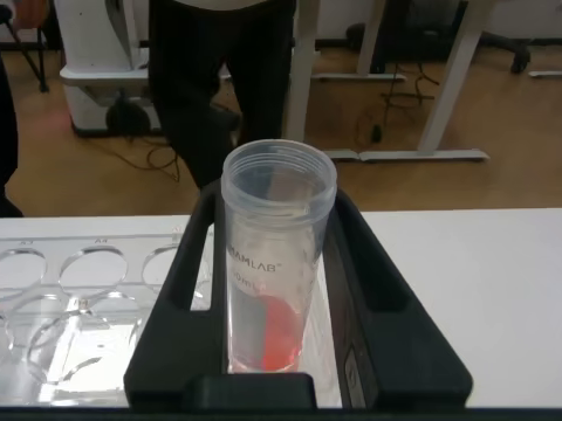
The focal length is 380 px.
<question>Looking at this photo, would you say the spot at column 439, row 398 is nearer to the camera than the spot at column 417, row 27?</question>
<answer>yes</answer>
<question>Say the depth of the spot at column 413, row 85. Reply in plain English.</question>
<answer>The estimated depth of the spot at column 413, row 85 from the camera is 249 cm.</answer>
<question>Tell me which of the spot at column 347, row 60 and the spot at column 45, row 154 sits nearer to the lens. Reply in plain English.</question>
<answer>Of the spot at column 347, row 60 and the spot at column 45, row 154, the shallower in depth is the spot at column 45, row 154.</answer>
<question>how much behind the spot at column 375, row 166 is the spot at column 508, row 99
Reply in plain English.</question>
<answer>Compared with the spot at column 375, row 166, the spot at column 508, row 99 is farther from the lens by 67 cm.</answer>
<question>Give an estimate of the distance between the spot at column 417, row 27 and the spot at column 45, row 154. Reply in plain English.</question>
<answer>The distance of the spot at column 417, row 27 from the spot at column 45, row 154 is about 261 cm.</answer>
